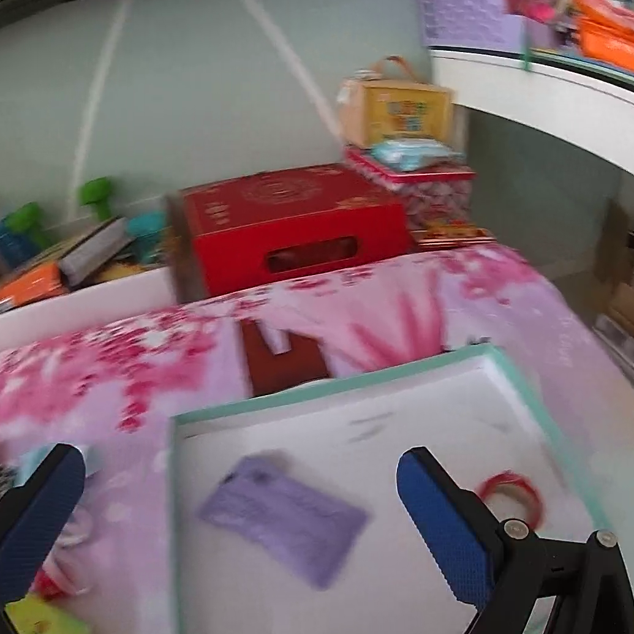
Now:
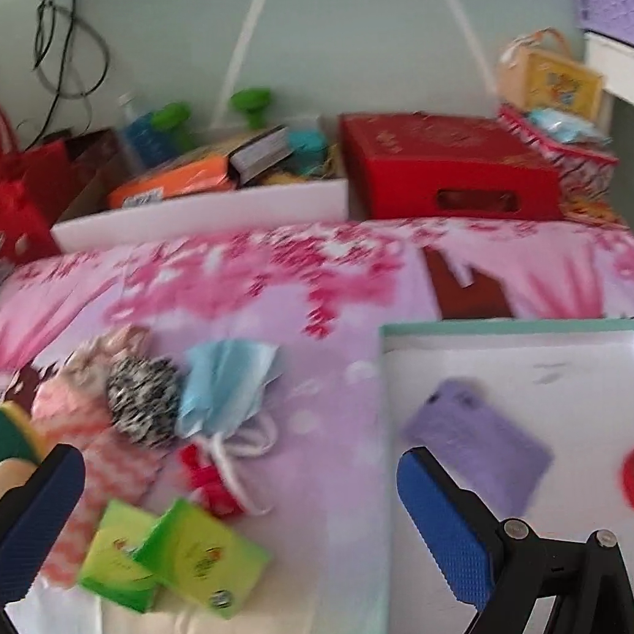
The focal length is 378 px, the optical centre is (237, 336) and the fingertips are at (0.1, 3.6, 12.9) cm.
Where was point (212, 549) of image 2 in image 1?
[38, 622]
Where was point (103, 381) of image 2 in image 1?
out of view
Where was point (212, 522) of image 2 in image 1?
[40, 601]
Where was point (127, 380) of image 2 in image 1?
out of view
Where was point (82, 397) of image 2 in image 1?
out of view
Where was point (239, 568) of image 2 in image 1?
out of view
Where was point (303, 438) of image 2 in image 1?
[116, 525]
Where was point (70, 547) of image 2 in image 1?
out of view
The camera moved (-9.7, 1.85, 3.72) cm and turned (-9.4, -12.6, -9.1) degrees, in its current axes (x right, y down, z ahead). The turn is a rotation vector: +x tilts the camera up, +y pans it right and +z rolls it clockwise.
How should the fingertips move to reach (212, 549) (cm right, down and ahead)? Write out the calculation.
In image 1: (38, 622)
Lens distortion: too large to triangulate
Depth: about 18.1 cm
Right of the camera: about -1.4 cm
Down from the camera: about 11.5 cm
Offset = (right, down, depth) - fingertips = (-1.4, 11.5, 18.1) - (0.1, 3.6, 12.9) = (-1.5, 7.9, 5.2) cm
Between the fingers? no
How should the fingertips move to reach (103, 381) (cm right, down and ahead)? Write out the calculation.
In image 1: out of view, so can't triangulate
Depth: about 28.6 cm
Right of the camera: about -10.7 cm
Down from the camera: about 3.6 cm
Offset = (right, down, depth) - fingertips = (-10.7, 3.6, 28.6) - (0.1, 3.6, 12.9) = (-10.8, 0.0, 15.7) cm
Between the fingers? no
